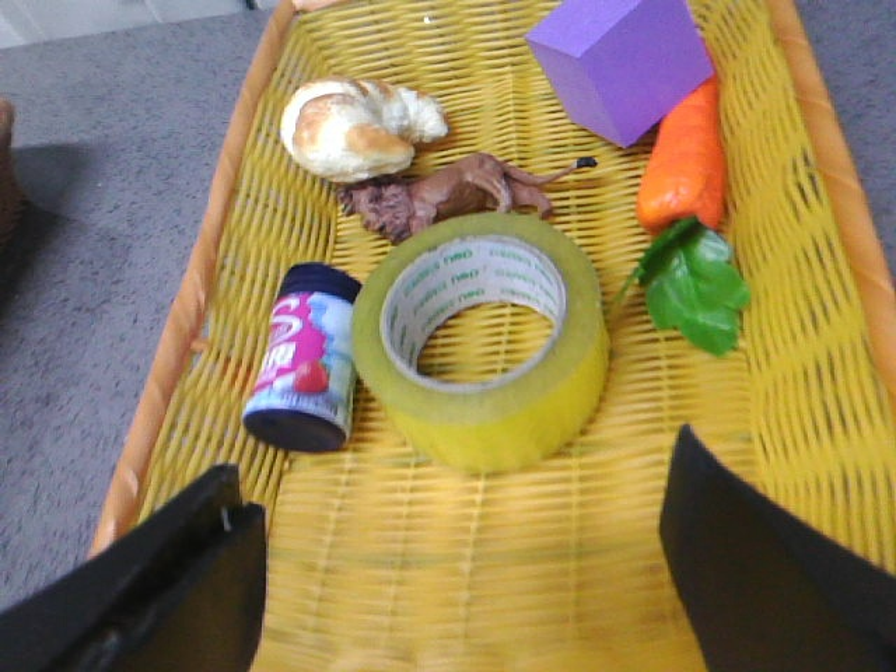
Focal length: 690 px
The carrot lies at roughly thirty-two centimetres from the camera.
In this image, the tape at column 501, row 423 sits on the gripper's right.
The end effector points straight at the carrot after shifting eleven centimetres right and two centimetres up.
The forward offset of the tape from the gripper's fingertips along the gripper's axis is fourteen centimetres.
